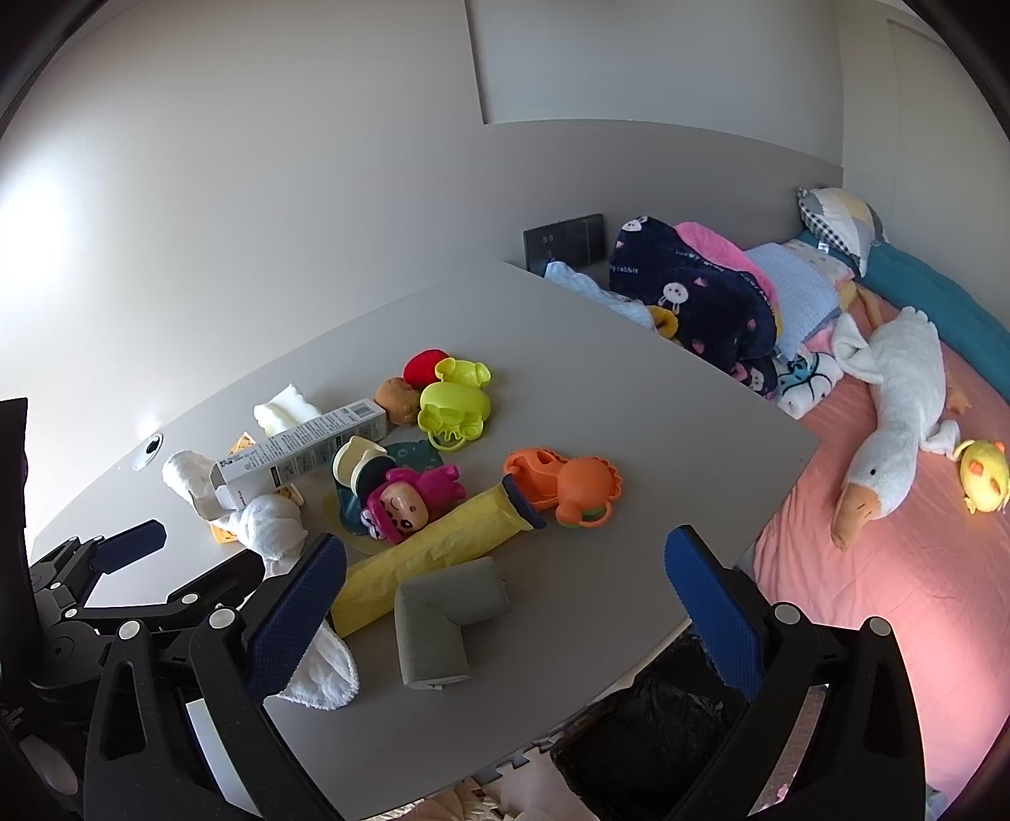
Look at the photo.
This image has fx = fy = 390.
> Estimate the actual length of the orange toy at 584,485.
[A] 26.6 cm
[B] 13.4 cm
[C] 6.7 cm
C
